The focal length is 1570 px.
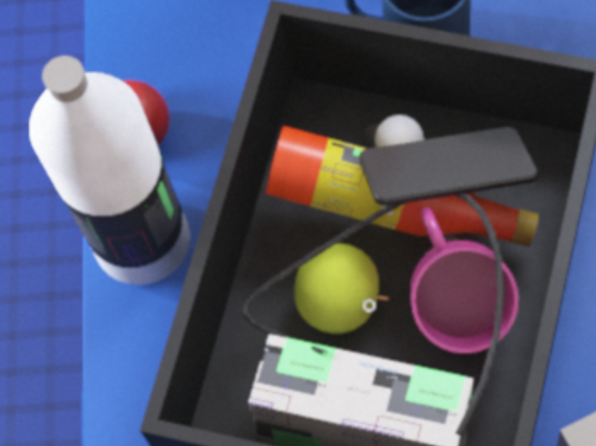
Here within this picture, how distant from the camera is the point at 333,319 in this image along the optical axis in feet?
4.340

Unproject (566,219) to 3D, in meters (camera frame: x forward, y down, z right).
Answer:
(1.273, -0.003, 0.218)

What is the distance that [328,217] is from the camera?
4.662 feet

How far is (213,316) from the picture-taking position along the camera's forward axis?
135.4 cm

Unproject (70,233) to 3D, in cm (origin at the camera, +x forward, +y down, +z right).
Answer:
(221.5, 1.5, -31.9)

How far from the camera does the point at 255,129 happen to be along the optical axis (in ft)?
4.496

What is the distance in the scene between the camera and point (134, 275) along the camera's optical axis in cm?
139.5

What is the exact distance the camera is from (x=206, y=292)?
1312 millimetres

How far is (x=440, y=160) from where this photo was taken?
131.2 cm

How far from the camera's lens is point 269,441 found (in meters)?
1.322

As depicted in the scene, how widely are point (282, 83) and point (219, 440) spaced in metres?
0.370

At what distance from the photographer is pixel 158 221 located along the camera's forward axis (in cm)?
132.5

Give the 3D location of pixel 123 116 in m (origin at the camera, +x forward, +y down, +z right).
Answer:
(1.197, -0.081, -0.132)
